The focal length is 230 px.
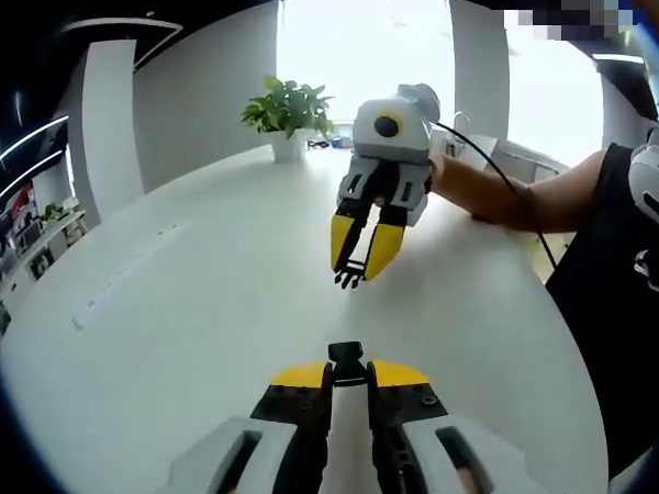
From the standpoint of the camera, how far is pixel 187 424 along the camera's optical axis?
10.3 cm

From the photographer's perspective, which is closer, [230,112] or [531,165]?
[531,165]

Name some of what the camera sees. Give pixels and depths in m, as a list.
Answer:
- white bench (179,307): 0.204 m

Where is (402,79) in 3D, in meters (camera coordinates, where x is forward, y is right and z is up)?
(1.634, 0.632, 1.531)

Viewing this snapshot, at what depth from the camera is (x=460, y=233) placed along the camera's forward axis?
0.308 meters

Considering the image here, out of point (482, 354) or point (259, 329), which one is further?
point (259, 329)

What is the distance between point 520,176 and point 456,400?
2.437 m

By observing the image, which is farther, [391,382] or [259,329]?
[259,329]

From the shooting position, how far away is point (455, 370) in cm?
13.5

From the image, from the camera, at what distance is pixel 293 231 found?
1.099 feet

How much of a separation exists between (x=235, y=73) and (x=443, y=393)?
9.149 ft

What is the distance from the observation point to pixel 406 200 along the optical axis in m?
0.193

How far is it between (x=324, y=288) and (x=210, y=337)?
0.119 m

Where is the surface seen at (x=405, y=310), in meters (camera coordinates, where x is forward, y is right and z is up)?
(0.194, 0.067, -0.056)

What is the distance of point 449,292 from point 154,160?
351.2 centimetres

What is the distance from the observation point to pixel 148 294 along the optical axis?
22.0 centimetres

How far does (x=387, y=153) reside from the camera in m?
0.211

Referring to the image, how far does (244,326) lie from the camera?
0.611 ft
